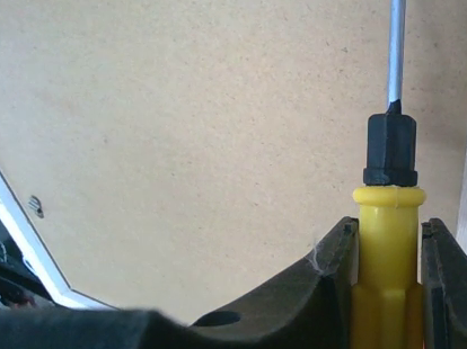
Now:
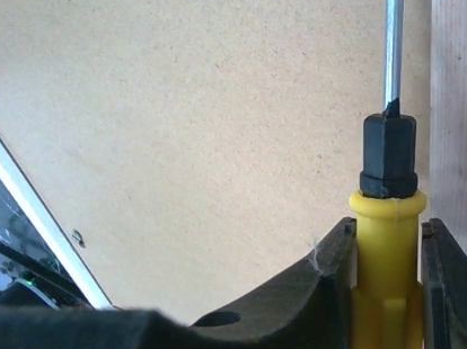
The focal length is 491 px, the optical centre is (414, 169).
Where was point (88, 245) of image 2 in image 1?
[47, 214]
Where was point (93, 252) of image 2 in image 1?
[52, 222]
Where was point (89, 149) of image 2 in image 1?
[62, 83]
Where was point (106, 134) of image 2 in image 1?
[85, 60]
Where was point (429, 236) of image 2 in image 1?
on the gripper
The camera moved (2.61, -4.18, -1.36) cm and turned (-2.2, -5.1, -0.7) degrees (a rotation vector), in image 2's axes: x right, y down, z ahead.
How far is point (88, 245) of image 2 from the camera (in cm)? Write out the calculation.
Match in image 1: (47, 214)
Lens distortion: too large to triangulate
Depth by eye ≈ 35.7 cm
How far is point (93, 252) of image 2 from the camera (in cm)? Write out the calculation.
Match in image 1: (52, 222)
Lens distortion: too large to triangulate
Depth by eye ≈ 36.3 cm
